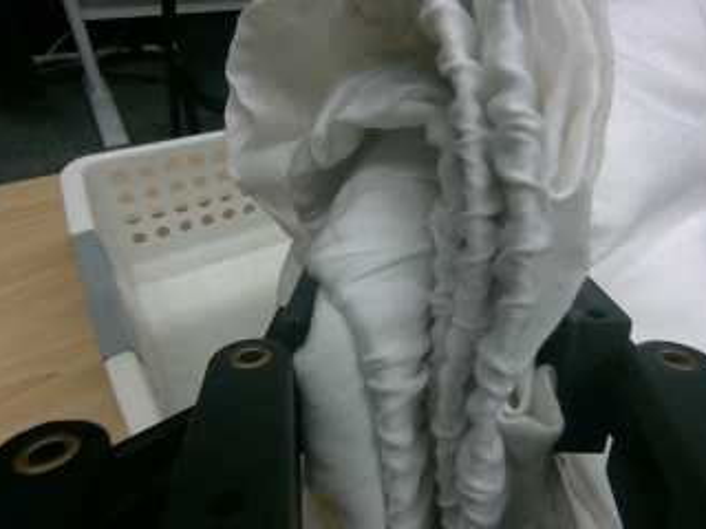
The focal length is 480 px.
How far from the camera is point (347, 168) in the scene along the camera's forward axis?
0.09 meters

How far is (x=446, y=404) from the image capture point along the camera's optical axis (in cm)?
7.4

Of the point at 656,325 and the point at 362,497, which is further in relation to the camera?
the point at 656,325

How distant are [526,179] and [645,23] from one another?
109 mm

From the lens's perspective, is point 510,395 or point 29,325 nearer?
point 510,395

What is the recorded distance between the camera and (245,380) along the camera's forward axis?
70mm

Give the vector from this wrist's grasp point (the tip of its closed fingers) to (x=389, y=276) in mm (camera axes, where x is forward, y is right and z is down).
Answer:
(-33, -12, -6)

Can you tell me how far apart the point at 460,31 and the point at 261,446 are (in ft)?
0.20

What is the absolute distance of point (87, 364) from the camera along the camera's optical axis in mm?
280

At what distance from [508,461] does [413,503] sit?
0.02 meters

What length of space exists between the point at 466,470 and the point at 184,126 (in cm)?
120.1

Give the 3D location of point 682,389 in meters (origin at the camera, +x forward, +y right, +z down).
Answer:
(0.061, 0.045, 0.017)

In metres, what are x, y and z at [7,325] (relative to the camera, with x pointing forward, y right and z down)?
(0.296, -0.201, 0.036)

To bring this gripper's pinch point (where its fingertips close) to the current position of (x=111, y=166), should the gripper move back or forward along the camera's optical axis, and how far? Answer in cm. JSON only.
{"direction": "forward", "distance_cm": 17.2}

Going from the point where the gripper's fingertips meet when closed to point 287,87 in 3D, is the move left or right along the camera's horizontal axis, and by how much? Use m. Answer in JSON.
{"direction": "left", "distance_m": 0.032}

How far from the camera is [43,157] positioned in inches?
57.35

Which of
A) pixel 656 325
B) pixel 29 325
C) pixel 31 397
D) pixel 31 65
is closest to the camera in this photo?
pixel 656 325

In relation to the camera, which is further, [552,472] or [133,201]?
[133,201]

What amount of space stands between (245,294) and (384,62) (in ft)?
0.85

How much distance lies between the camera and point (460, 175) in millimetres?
70

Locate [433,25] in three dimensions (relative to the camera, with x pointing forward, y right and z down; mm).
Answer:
(67, 12, -34)

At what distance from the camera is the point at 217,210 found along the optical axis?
13.24 inches

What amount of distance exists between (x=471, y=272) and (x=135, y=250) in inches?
11.83

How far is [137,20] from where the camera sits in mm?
1872

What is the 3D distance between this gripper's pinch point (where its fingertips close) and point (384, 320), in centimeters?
3.8

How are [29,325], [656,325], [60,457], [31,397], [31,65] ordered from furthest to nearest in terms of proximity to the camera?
1. [31,65]
2. [29,325]
3. [31,397]
4. [656,325]
5. [60,457]

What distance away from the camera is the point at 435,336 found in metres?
0.08
